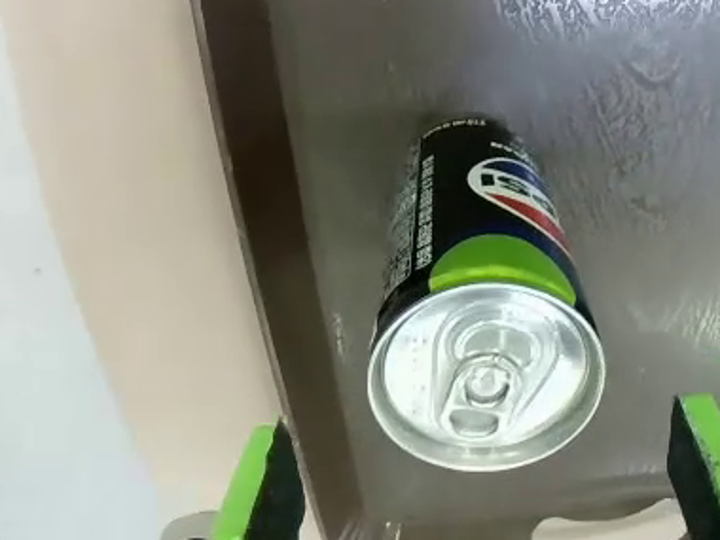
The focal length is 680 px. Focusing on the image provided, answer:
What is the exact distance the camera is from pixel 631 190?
245mm

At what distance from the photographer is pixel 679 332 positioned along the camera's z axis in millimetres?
276

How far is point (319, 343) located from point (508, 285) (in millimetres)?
162

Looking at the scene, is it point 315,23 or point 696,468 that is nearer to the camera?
point 696,468

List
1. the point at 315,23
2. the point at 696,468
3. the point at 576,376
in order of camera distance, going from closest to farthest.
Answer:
the point at 696,468
the point at 576,376
the point at 315,23

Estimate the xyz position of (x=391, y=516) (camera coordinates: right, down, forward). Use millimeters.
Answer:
(14, 129, 342)

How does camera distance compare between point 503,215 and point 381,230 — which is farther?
point 381,230

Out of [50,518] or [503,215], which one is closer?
[503,215]

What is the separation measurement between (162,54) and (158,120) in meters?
0.025

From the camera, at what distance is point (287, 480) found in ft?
0.427

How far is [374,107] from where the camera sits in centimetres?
23.6

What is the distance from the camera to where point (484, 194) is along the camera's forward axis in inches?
6.65

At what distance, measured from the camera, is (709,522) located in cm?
9.7

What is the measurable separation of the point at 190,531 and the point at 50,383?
0.244 meters

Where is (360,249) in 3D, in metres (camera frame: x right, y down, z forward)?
(0.000, -0.008, 0.265)

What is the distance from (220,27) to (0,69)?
10.1 cm

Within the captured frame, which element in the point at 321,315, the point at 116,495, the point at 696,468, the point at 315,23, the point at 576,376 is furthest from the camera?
the point at 116,495

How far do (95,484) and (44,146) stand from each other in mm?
193

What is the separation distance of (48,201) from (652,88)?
0.241m

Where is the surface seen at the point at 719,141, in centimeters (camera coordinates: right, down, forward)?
(13.5, -4.9, 23.1)

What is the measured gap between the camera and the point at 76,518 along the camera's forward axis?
1.215ft

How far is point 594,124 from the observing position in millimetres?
233

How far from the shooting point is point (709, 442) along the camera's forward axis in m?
0.107
